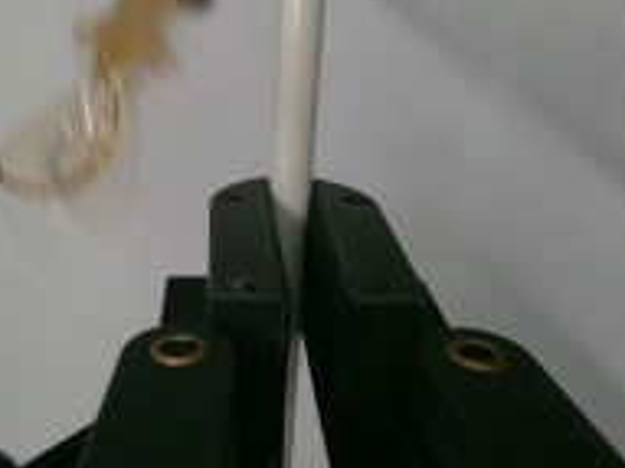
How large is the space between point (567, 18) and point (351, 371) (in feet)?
0.477

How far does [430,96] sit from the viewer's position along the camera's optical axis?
7.24 inches

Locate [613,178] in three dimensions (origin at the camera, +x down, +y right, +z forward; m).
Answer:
(-0.013, 0.068, 0.172)

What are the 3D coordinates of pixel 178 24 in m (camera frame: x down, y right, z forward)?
(-0.061, -0.039, 0.200)

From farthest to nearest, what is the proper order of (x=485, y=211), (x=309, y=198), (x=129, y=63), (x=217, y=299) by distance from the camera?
(x=129, y=63)
(x=485, y=211)
(x=309, y=198)
(x=217, y=299)

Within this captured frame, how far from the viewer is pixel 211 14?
0.201 meters

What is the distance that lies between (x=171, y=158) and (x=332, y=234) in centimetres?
10.8

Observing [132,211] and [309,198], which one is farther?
[132,211]

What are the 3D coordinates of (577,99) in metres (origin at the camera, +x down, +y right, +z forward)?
(-0.033, 0.063, 0.180)

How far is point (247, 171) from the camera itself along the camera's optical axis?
0.182 m

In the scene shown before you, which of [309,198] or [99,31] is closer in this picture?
[309,198]

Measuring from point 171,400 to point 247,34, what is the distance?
15.3 cm

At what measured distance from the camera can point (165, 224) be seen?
0.178 m

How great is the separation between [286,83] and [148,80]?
0.384 ft

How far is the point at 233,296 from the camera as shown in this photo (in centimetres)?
7.3

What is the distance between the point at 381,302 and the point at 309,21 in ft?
0.116

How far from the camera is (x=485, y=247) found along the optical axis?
16.9cm

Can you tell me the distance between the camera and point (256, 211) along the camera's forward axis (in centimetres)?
9.2

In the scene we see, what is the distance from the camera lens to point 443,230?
0.562 feet

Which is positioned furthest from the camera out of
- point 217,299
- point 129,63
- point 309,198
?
point 129,63

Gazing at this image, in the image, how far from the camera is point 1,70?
201 millimetres

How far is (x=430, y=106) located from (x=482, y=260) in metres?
0.042

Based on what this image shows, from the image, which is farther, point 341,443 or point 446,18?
point 446,18
